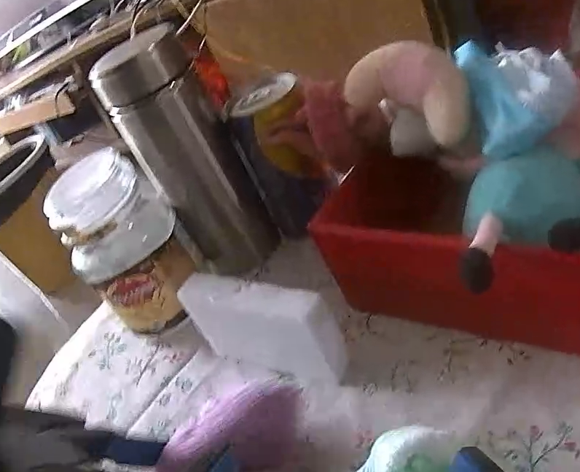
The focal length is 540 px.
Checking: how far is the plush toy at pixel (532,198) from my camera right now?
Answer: 239mm
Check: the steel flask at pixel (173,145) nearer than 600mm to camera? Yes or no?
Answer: yes
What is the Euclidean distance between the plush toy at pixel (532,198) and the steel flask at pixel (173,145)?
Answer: 220mm
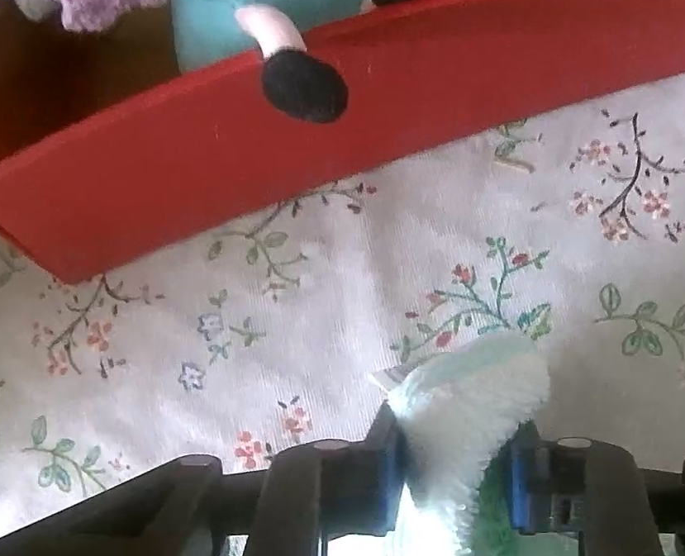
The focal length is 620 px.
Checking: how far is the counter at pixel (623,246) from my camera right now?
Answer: 188mm
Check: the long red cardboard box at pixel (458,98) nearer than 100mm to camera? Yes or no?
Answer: no
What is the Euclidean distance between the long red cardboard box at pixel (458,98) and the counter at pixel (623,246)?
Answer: 73mm
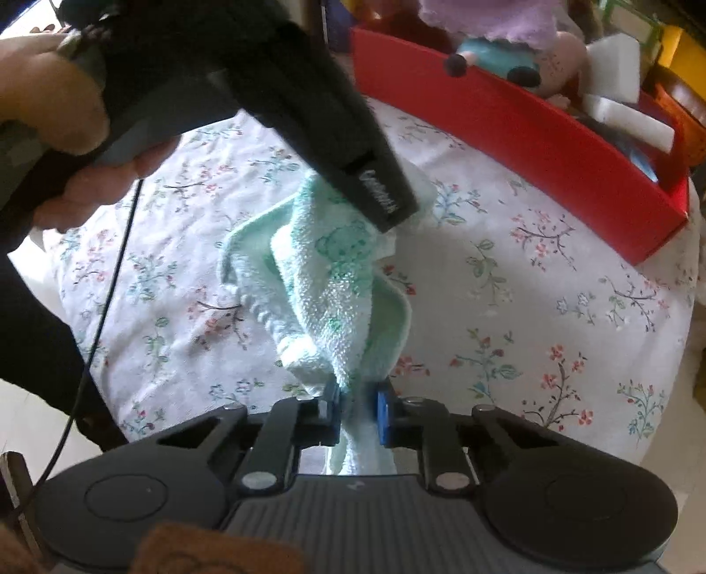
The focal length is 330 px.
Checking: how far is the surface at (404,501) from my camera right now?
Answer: 51mm
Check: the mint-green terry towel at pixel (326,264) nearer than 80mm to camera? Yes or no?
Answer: no
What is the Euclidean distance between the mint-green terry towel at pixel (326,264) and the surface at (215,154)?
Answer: 186mm
